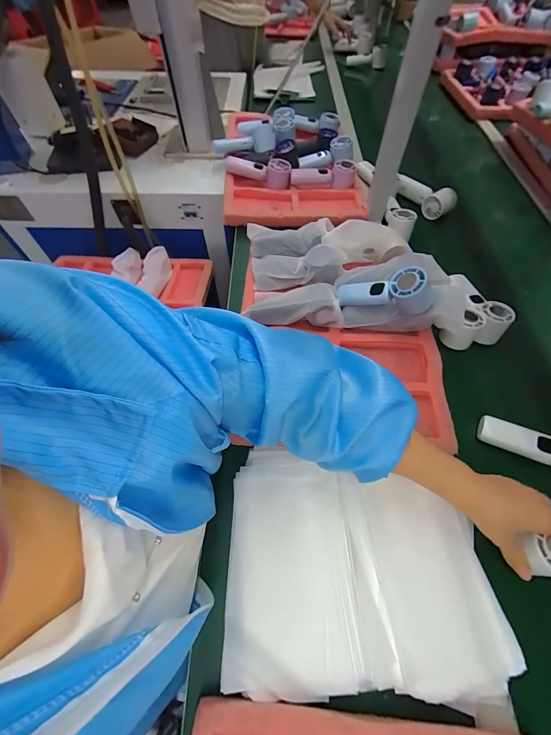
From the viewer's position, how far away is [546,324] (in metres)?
0.590

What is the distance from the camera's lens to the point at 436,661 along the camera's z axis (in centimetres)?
31.6

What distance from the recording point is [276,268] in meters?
0.585

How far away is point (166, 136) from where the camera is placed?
2.864ft

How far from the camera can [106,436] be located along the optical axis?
18.5cm

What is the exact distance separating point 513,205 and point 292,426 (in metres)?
0.993

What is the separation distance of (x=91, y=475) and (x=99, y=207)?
81.1cm

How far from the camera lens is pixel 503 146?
34.37 inches

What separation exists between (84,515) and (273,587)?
25.6 centimetres

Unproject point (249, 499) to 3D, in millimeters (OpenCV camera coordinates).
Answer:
(-34, 176, 404)

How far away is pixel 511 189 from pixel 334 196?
563 millimetres

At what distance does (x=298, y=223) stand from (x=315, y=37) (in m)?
1.298

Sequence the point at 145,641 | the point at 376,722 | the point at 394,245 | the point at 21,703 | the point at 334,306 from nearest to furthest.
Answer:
the point at 21,703, the point at 145,641, the point at 376,722, the point at 334,306, the point at 394,245

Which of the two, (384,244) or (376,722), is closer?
(376,722)

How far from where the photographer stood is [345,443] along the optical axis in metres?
0.306

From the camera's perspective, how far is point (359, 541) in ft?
1.227

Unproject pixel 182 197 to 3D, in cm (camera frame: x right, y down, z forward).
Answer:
(-23.1, -42.5, 75.4)

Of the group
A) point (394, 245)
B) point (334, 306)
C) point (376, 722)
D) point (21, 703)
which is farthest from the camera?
point (394, 245)

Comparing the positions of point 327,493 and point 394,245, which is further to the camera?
point 394,245

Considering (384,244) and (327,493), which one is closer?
(327,493)

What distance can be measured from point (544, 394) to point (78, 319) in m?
0.700

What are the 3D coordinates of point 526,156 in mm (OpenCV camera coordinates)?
(692, -583, 835)

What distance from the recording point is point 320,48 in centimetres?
132.2
